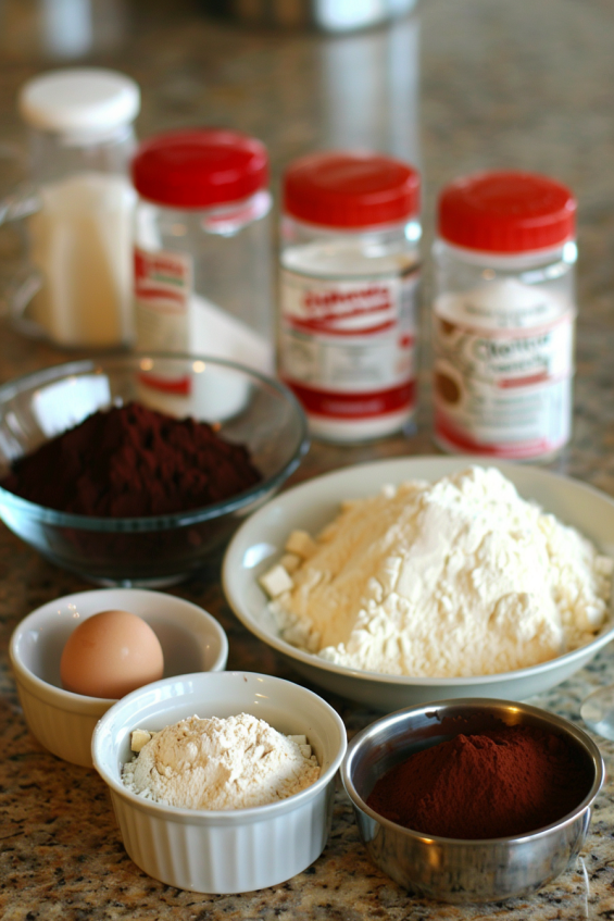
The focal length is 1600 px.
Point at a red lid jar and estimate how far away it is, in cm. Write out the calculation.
Pixel: (351, 291)
Endpoints: (349, 152), (353, 439)
Apparent size = sqrt((353 - 349)**2 + (439 - 152)**2) = 287 px
Physical size ~ 16.4 cm
Distance = focal length * physical size / apparent size = 1600 * 16.4 / 287 = 91.4 cm
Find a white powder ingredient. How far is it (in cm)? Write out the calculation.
Pixel: (220, 763)
Endpoints: (124, 768), (315, 761)
Apparent size = sqrt((315 - 124)**2 + (768 - 761)**2) = 191 px
Physical size ~ 7.7 cm
Distance = focal length * physical size / apparent size = 1600 * 7.7 / 191 = 64.5 cm
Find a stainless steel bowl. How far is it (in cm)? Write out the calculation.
Pixel: (456, 855)
Endpoints: (346, 757), (576, 853)
Apparent size = sqrt((576 - 346)**2 + (853 - 757)**2) = 249 px
Physical size ~ 9.8 cm
Distance = focal length * physical size / apparent size = 1600 * 9.8 / 249 = 63.0 cm
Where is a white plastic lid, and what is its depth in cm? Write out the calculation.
Pixel: (79, 100)
Endpoints: (19, 102), (139, 99)
Apparent size = sqrt((139 - 19)**2 + (102 - 99)**2) = 120 px
Physical size ~ 7.7 cm
Distance = focal length * physical size / apparent size = 1600 * 7.7 / 120 = 102.7 cm
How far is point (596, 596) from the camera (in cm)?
76.0
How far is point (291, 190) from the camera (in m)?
0.91
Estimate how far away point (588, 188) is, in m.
1.33
